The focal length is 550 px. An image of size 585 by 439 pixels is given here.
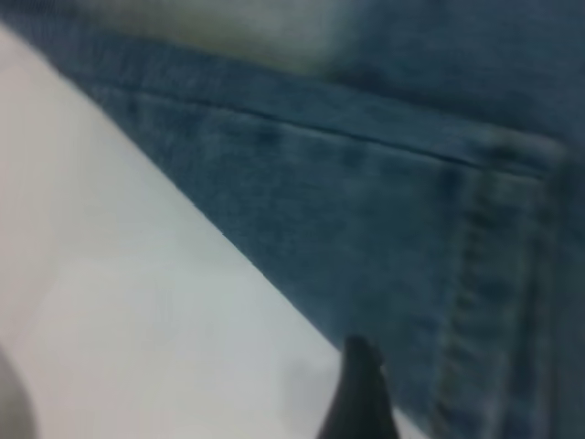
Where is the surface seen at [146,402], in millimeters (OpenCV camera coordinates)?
(-53, 67, 210)

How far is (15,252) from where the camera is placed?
8.76 inches

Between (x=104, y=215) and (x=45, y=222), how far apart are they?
24 millimetres

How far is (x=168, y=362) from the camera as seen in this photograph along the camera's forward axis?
0.690 ft

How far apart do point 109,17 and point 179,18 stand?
29 mm

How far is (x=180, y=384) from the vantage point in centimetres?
21.0

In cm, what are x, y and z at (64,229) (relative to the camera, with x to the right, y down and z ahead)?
(-8.7, 0.2, 21.8)

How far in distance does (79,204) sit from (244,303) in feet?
0.249

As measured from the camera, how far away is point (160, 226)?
21.3 cm

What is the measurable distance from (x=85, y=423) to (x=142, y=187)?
9.3cm

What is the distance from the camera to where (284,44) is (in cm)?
20.6

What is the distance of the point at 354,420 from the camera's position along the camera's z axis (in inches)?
3.57

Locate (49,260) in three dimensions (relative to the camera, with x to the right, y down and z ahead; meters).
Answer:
(-0.093, 0.014, 0.219)

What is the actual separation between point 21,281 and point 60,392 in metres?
0.046

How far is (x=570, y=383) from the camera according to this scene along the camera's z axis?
183mm

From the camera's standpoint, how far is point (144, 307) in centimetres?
21.2

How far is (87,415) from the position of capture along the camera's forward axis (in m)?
0.215

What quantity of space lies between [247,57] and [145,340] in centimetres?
11.3
